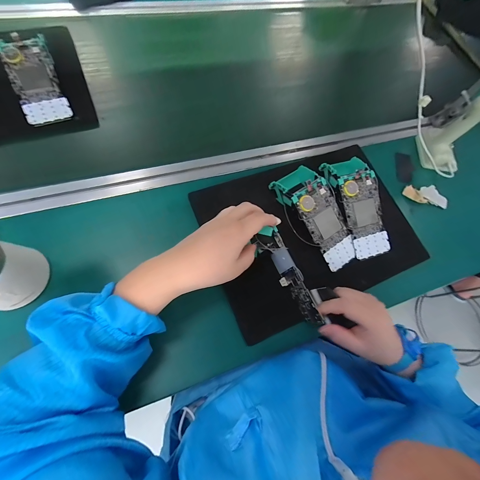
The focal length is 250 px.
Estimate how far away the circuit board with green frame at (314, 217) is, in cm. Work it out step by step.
Edge pixels: (289, 173), (354, 258)
Physical span ≈ 17.2 cm
Span in pixels = √((354 − 289)² + (258 − 173)²) = 107 px
Depth = focal length × physical span ÷ span in pixels = 250 × 17.2 ÷ 107 = 40.2 cm
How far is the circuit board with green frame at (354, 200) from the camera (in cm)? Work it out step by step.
Edge pixels: (342, 161), (381, 254)
Physical span ≈ 17.1 cm
Span in pixels = √((381 − 342)² + (254 − 161)²) = 101 px
Depth = focal length × physical span ÷ span in pixels = 250 × 17.1 ÷ 101 = 42.3 cm
